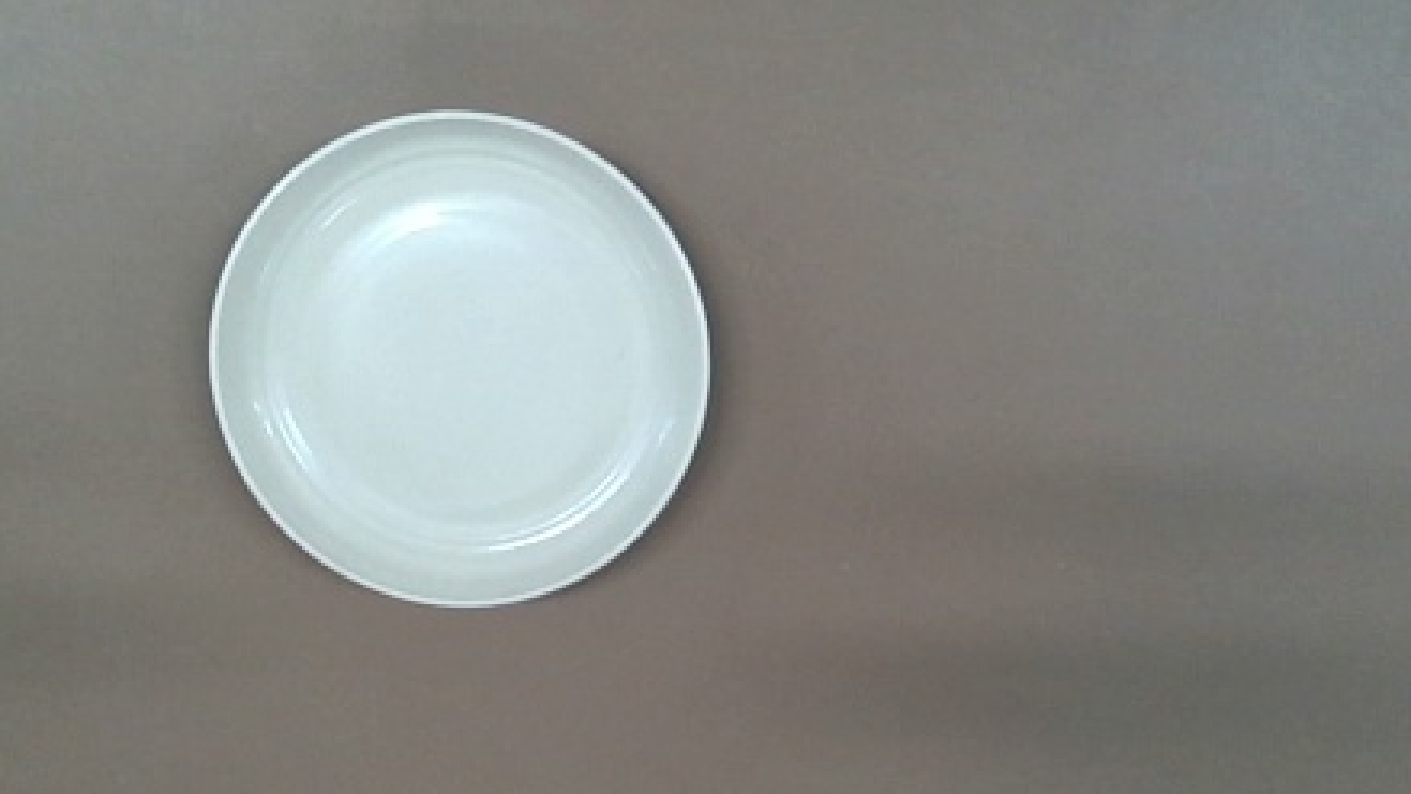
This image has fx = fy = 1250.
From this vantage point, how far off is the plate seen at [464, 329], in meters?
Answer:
0.512 meters
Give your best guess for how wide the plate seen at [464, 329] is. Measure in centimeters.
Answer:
19.9 centimeters
